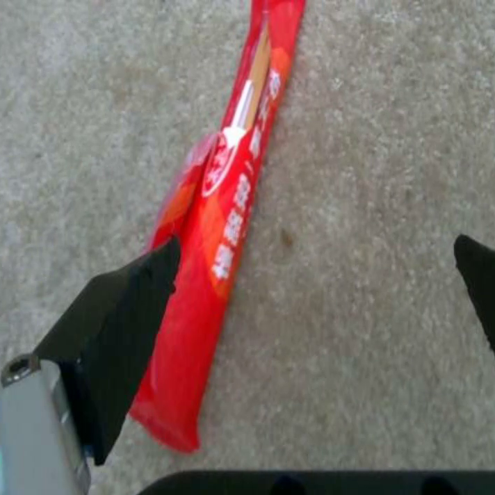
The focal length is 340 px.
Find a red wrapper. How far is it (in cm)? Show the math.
Position in the image: (206, 211)
Endpoints: (163, 206), (246, 226)
Span in the image = sqrt((246 - 163)**2 + (226 - 206)**2) = 85 px
True span ~ 4.7 cm
Distance = focal length * true span / span in the image = 340 * 4.7 / 85 = 18.8 cm
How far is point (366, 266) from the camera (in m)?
0.176
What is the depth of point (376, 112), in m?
0.197
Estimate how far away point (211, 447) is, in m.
0.173
